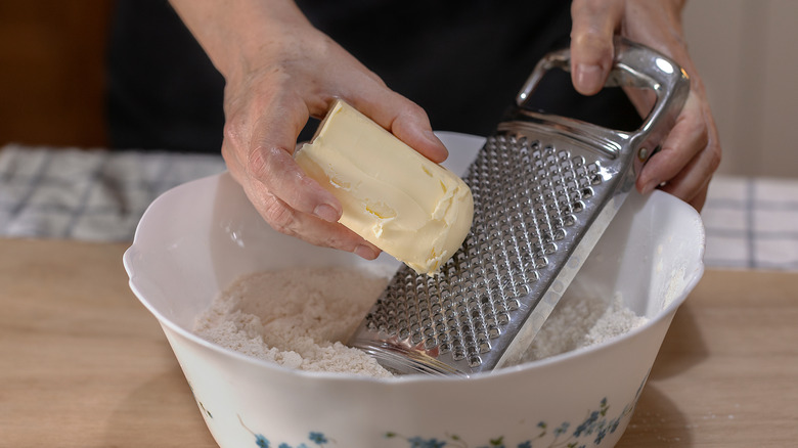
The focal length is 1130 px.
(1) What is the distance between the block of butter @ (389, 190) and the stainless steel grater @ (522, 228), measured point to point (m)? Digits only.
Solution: 0.082
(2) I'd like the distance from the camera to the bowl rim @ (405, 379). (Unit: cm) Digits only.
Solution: 45.0
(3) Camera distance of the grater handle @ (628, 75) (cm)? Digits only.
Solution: 61.6
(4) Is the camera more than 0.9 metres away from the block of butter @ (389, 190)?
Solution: no
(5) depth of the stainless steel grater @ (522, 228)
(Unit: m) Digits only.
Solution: 0.585
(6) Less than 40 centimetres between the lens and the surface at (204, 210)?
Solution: no
